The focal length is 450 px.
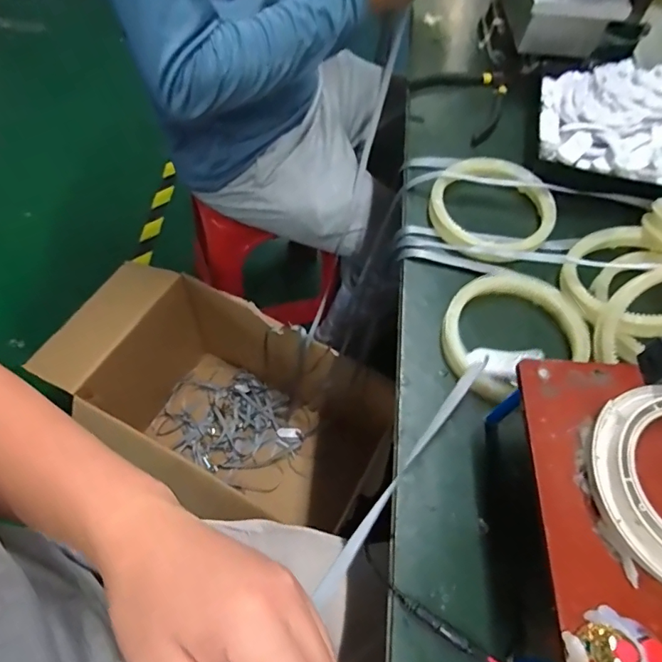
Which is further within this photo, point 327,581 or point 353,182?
point 353,182

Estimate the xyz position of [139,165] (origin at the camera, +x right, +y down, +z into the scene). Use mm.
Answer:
(-652, -539, 1626)

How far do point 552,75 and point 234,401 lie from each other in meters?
0.88

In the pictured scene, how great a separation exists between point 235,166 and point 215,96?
0.19 meters

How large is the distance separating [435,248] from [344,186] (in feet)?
1.22

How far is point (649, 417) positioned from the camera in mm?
276

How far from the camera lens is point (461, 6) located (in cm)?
99.2

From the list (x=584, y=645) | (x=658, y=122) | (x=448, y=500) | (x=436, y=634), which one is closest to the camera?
(x=584, y=645)

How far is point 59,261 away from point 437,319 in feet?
5.33

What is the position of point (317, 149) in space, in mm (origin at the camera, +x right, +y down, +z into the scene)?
(-25, -295, 825)

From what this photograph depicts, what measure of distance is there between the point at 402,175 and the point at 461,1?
650 mm

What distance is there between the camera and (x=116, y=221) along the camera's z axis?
5.484 ft

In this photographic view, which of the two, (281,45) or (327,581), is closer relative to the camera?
(327,581)

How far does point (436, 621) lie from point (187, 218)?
4.284 ft

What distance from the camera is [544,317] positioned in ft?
1.47

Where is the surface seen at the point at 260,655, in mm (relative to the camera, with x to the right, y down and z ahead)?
(-29, 133, 165)

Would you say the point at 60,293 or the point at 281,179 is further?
the point at 60,293

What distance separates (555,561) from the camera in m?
0.24

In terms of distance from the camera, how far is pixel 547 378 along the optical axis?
303 millimetres

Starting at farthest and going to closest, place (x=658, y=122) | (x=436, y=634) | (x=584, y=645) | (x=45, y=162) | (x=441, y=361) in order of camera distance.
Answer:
1. (x=45, y=162)
2. (x=658, y=122)
3. (x=441, y=361)
4. (x=436, y=634)
5. (x=584, y=645)

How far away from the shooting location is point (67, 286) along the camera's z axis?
1673 mm

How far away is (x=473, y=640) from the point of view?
0.925ft

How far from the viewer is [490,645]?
281 millimetres
